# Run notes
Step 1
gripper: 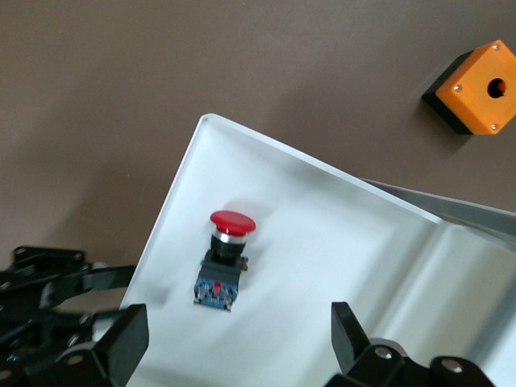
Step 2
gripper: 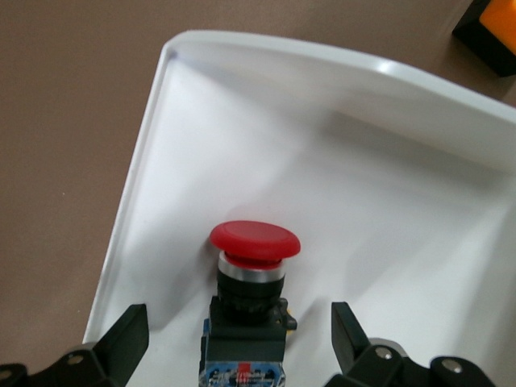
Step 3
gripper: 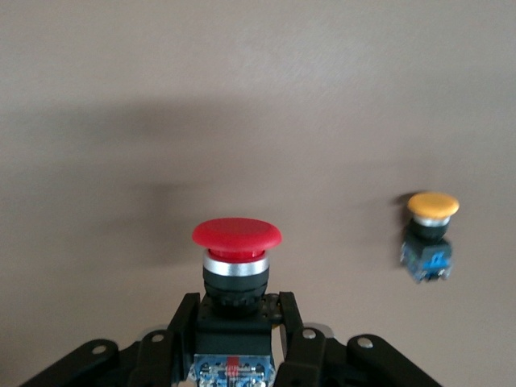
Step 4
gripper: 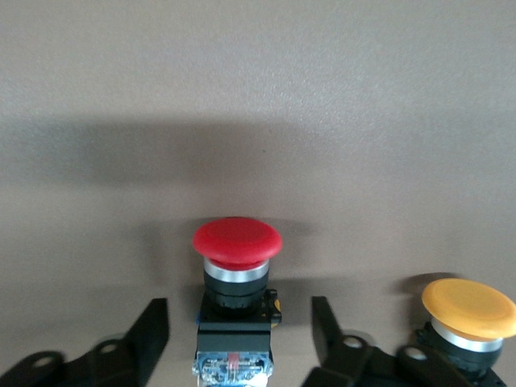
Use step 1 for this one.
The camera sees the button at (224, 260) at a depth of 10.1 in.
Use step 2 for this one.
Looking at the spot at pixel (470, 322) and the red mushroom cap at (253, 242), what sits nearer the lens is the red mushroom cap at (253, 242).
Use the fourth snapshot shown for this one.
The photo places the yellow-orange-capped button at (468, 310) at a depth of 5.5 in.
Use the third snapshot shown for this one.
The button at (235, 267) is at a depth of 5.1 in.
